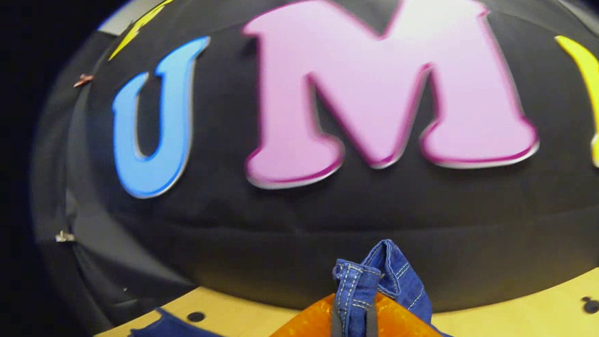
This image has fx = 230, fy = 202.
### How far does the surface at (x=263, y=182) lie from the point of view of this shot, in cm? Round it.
It's about 27 centimeters away.

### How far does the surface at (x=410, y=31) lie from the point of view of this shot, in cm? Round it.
It's about 18 centimeters away.

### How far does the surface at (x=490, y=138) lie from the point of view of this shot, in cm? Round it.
It's about 17 centimeters away.

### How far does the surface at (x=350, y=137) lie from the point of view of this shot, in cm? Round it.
It's about 22 centimeters away.

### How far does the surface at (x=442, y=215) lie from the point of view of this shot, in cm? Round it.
It's about 21 centimeters away.

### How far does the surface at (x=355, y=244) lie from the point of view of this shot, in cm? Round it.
It's about 25 centimeters away.

